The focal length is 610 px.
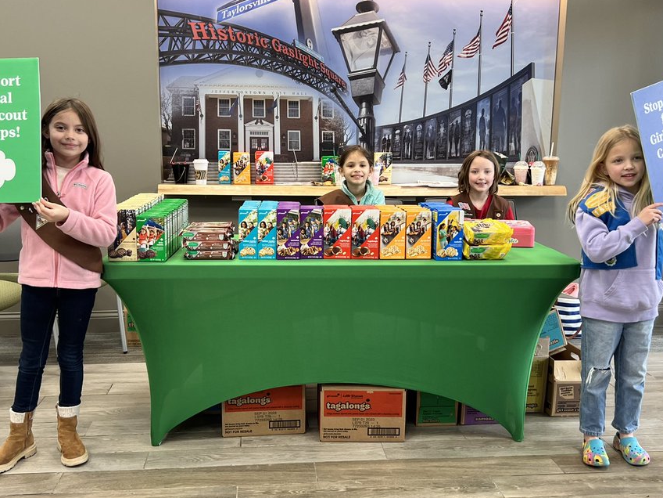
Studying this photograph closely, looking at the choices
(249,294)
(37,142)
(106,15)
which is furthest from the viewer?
(106,15)

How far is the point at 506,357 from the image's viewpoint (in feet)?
8.85

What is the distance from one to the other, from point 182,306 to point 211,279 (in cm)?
18

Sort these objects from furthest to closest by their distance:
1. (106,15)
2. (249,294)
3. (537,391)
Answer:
(106,15)
(537,391)
(249,294)

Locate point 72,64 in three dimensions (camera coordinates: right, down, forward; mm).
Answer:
(-1771, -1257, 4122)

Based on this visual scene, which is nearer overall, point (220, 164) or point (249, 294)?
point (249, 294)

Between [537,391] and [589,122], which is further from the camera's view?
[589,122]

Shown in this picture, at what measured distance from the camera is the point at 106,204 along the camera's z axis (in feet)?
7.80

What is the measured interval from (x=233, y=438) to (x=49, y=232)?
124 cm

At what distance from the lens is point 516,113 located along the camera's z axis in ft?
15.1

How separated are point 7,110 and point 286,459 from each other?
1751 mm

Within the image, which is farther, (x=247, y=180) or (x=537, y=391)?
(x=247, y=180)

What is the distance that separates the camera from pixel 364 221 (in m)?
2.54

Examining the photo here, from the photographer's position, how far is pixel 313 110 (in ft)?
14.8

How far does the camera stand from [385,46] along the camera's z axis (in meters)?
4.46

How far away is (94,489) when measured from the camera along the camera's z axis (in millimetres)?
2351

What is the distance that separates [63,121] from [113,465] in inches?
56.1

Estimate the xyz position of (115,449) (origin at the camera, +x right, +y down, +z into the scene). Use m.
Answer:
(-0.97, 0.90, 2.67)

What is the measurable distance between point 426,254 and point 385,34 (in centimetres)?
244

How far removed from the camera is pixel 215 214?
4482 mm

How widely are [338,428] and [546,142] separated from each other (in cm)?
295

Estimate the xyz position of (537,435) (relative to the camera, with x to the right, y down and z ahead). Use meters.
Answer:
(0.98, 0.89, 2.89)

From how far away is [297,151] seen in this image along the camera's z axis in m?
4.52
